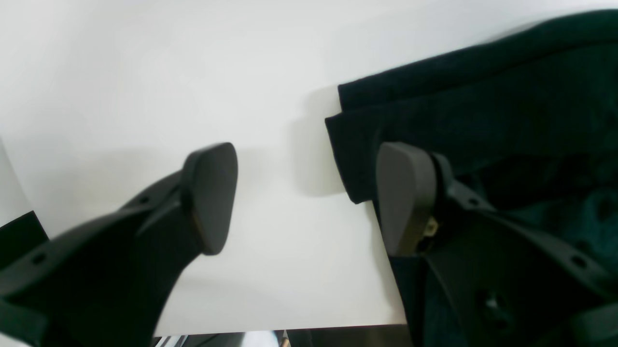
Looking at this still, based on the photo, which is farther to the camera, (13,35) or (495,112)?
(13,35)

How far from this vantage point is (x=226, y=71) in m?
0.18

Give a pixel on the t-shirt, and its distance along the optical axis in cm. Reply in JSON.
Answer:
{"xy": [482, 116], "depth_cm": 16.2}

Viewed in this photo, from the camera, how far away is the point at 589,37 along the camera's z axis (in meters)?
0.14

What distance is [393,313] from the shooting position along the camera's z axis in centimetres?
21.9

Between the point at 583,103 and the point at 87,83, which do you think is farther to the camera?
the point at 87,83

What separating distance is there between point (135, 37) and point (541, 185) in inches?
11.99

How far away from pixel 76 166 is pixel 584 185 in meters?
0.42

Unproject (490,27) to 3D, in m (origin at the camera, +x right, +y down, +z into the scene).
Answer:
(0.096, -0.081, 0.141)

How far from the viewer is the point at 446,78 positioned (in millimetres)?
160

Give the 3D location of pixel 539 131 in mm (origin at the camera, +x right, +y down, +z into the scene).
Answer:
(136, -27, 157)

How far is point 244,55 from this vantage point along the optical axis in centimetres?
17.5

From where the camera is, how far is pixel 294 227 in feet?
0.69

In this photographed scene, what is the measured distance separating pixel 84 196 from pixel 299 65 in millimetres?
267

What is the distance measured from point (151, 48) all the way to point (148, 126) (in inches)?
2.40

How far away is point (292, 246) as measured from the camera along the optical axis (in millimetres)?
217

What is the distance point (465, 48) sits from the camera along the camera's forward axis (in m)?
0.15

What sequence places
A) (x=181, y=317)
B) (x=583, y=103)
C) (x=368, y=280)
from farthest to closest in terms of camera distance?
(x=181, y=317) > (x=368, y=280) > (x=583, y=103)
